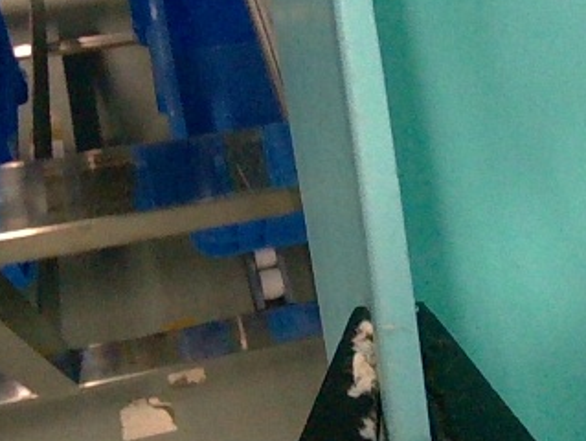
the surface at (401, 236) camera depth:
8 cm
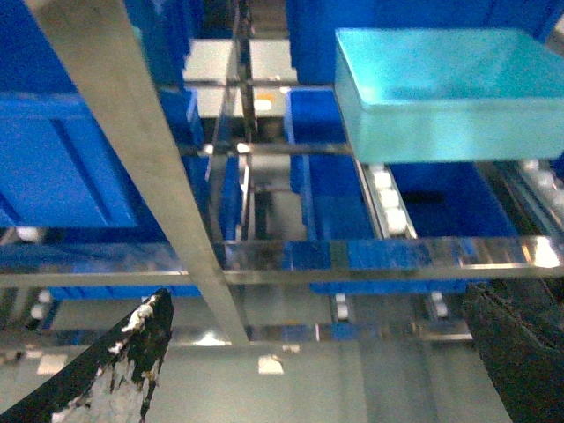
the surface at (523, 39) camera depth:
60 cm
